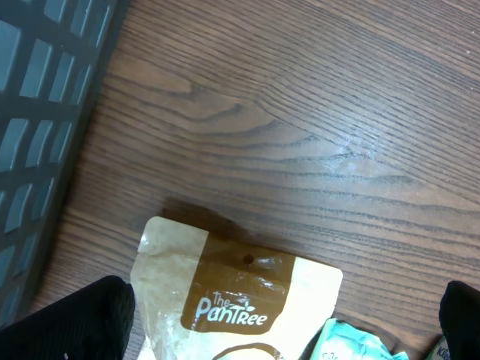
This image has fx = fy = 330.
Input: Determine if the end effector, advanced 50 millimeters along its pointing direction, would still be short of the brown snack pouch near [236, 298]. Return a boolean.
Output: true
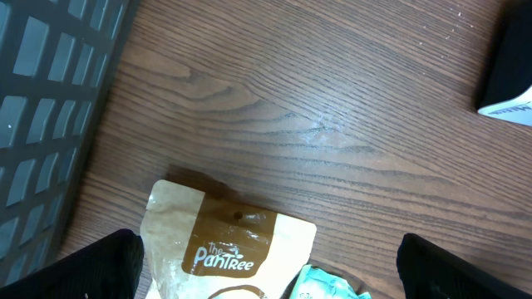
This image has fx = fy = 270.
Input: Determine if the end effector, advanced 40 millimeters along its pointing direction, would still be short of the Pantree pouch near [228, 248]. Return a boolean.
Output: true
